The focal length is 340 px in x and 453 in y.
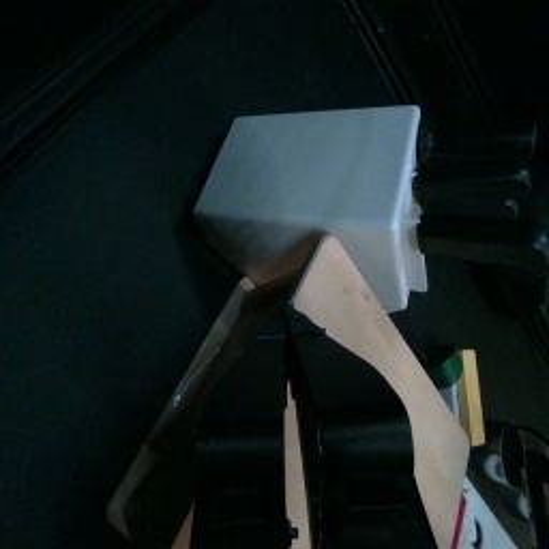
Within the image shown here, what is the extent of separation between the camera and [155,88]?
0.242 metres

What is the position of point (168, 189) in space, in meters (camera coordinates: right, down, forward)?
(-0.077, -0.047, 0.241)

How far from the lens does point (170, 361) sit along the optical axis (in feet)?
0.753

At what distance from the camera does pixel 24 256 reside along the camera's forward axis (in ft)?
0.629

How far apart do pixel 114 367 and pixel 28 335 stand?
48 mm

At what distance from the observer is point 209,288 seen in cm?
25.0

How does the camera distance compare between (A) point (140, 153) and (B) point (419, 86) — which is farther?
(B) point (419, 86)

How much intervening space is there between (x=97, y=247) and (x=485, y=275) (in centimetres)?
47.3

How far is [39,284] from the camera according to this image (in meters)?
0.194

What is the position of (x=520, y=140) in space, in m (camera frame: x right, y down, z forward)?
(0.123, -0.052, 0.168)

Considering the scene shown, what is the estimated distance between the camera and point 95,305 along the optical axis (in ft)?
0.686

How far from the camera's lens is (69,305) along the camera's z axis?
201 mm

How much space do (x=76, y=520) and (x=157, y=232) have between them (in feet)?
0.457

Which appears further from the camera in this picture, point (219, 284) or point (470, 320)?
point (470, 320)

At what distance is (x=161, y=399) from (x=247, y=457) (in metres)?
0.172

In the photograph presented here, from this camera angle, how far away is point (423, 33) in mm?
436

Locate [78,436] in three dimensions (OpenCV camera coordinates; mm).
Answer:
(-117, 71, 197)

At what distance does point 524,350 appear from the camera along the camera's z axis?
0.500 m

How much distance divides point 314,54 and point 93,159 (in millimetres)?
223

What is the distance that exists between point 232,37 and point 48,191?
0.564 ft

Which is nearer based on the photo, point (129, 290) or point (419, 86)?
point (129, 290)
